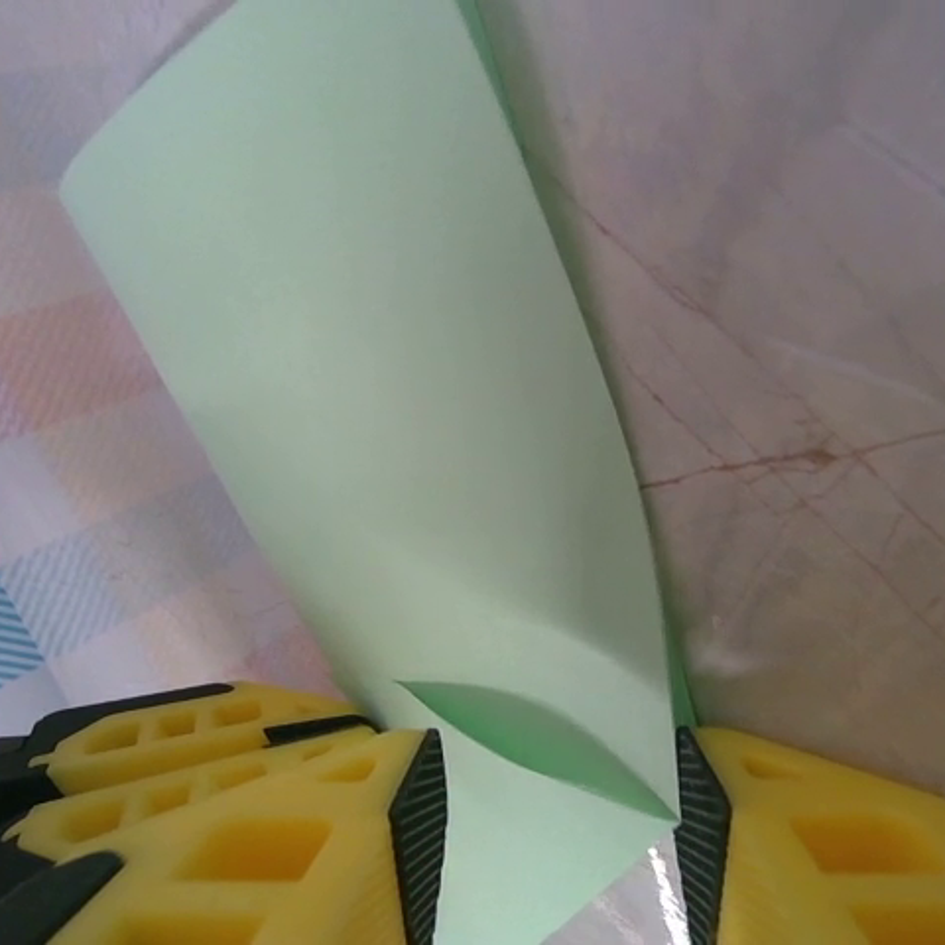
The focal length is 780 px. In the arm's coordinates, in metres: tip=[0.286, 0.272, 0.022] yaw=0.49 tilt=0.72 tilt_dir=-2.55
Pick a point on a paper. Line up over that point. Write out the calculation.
Paper: at (377, 355)
Going straight down, the gripper lands at: (618, 708)
Offset right in the picture ≈ -0.041 m
Offset up in the picture ≈ 0.039 m
Picture right, in the arm's axes = (cos(yaw), sin(yaw)) = (cos(0.49), sin(0.49)) = (0.882, 0.471)
Picture up, in the arm's axes = (-sin(yaw), cos(yaw)) = (-0.471, 0.882)
Move = offset right × picture right + offset up × picture up = -0.041 × (0.882, 0.471) + 0.039 × (-0.471, 0.882) = (-0.055, 0.015) m
New position = tip + move = (0.286, 0.272) + (-0.055, 0.015) = (0.231, 0.287) m
Length of the move = √((-0.055)² + 0.015²) = 0.057 m
Lined up before moving (within 0.02 m)? 0.057 ≥ 0.02, so no
